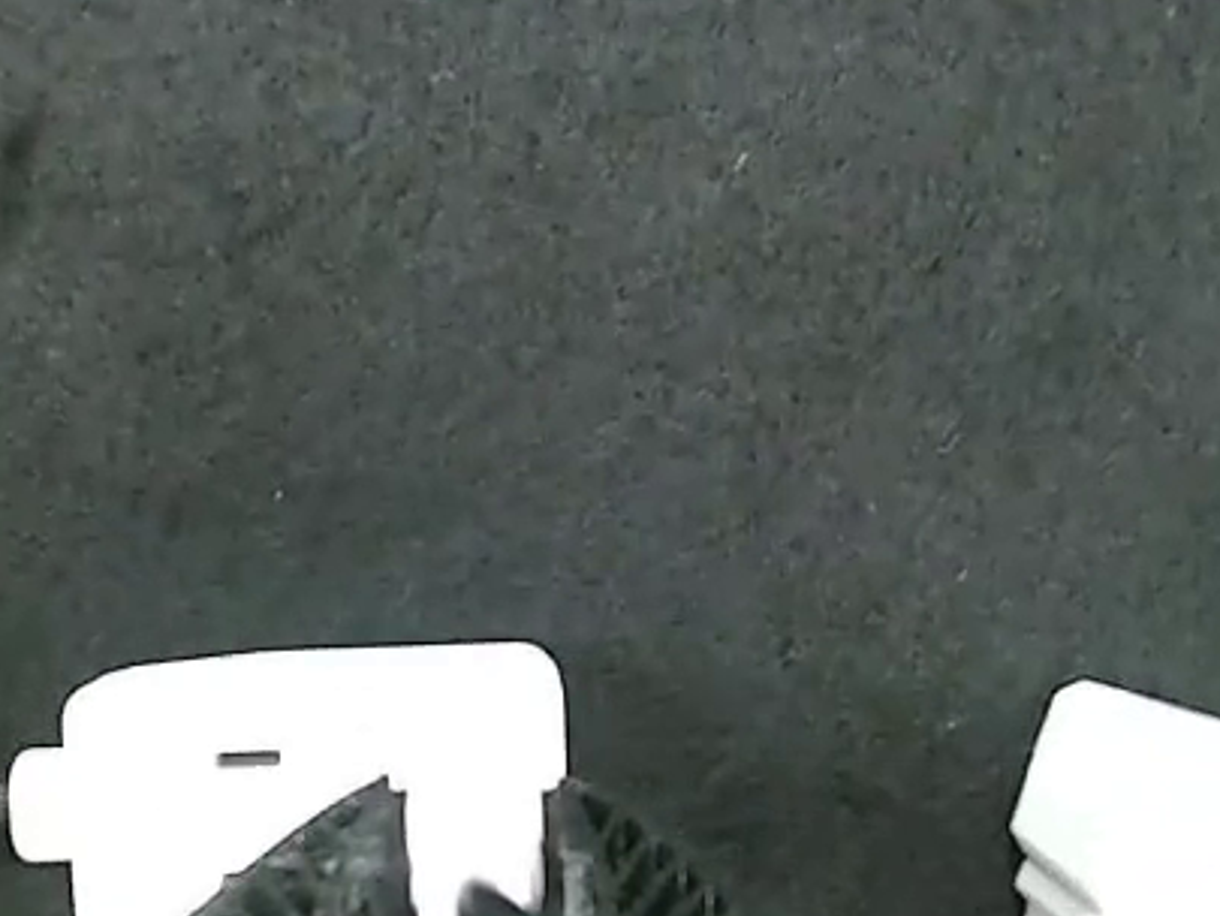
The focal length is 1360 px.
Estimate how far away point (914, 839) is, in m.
0.156
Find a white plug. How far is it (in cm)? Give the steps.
Pixel: (188, 769)
Edges: (10, 803), (543, 803)
Size in pixels = 543 − 10 = 533 px
Real size ≈ 5.1 cm
Depth = focal length × real size / size in pixels = 1360 × 5.1 / 533 = 13.0 cm
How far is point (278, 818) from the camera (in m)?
0.132
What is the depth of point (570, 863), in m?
0.122
